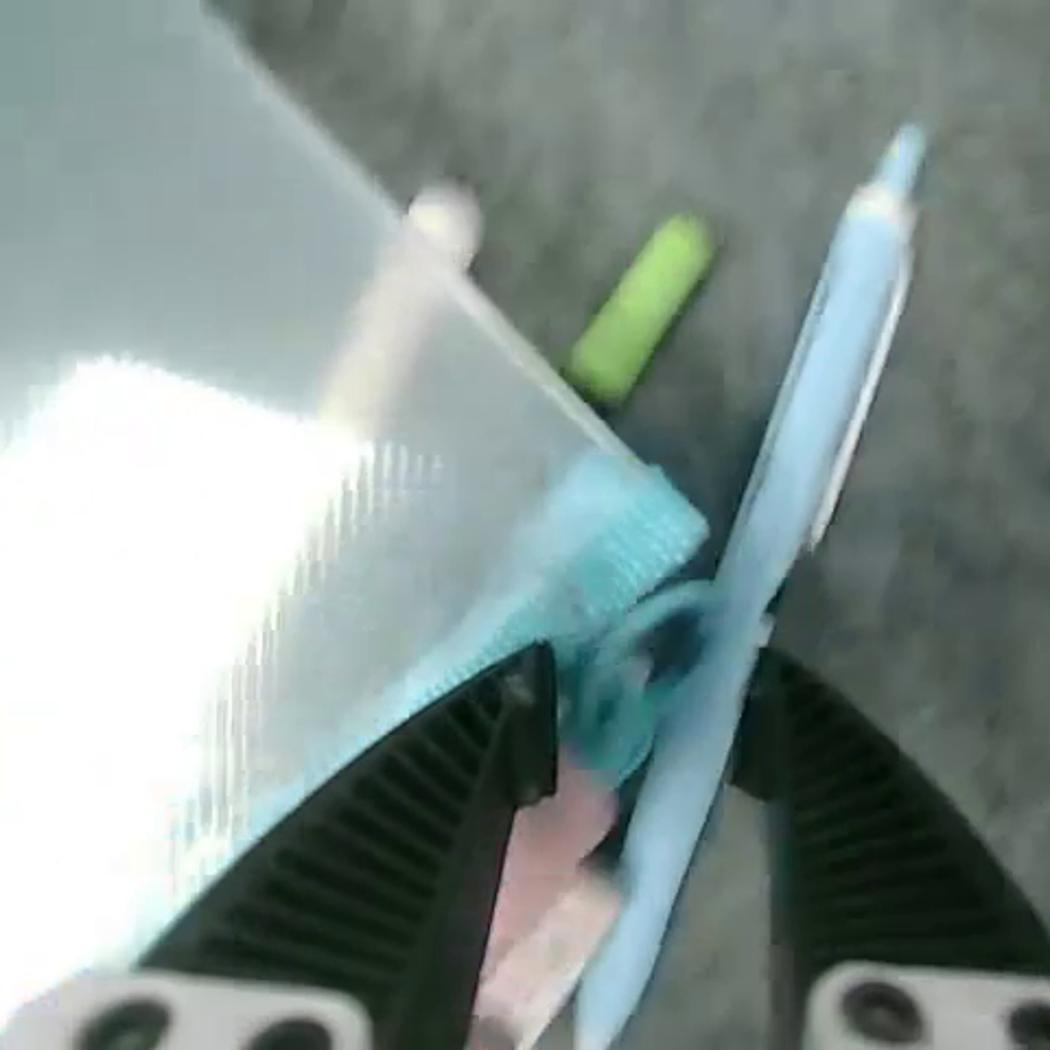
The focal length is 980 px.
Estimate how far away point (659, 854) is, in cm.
15.2
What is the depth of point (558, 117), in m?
0.144
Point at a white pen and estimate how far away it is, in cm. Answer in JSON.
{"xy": [405, 296], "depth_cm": 14.4}
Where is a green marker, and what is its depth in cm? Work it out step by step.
Pixel: (642, 307)
Edge pixels: (584, 395), (700, 220)
Span in pixels = sqrt((700 - 584)**2 + (395 - 220)**2) = 210 px
Physical span ~ 3.2 cm
Depth = focal length * physical span / span in pixels = 980 * 3.2 / 210 = 14.9 cm
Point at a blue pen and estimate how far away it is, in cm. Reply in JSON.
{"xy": [795, 438], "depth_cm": 14.7}
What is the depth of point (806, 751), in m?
0.111
